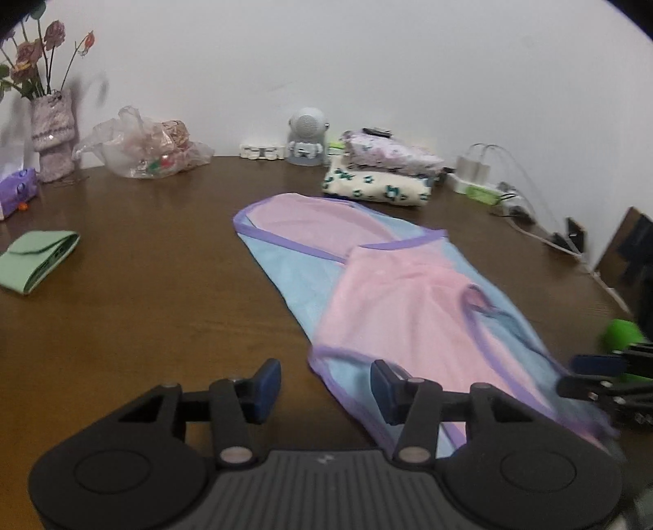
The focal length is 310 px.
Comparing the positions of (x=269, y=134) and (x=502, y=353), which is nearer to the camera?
(x=502, y=353)

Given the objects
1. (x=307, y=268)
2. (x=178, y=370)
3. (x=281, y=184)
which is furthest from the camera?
(x=281, y=184)

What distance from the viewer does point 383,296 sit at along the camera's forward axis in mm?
265

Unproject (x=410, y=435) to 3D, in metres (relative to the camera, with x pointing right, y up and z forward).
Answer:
(0.020, -0.035, 0.067)

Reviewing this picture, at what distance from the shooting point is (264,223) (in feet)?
1.176

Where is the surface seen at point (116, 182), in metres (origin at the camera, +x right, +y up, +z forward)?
(-0.419, 0.224, 0.463)

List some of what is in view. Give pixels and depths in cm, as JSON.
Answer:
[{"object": "brown table", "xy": [123, 294], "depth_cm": 23.3}]

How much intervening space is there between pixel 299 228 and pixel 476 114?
628 millimetres

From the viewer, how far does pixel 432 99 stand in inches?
23.30

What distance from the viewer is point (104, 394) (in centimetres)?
15.5

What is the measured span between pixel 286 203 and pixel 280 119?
342 millimetres

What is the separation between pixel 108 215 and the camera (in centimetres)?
35.0

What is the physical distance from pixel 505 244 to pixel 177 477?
531 millimetres

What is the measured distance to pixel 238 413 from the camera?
0.265ft

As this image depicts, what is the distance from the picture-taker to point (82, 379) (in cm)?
15.8

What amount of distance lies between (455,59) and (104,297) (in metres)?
0.825

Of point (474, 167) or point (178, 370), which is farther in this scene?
point (474, 167)

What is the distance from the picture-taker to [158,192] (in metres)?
0.424
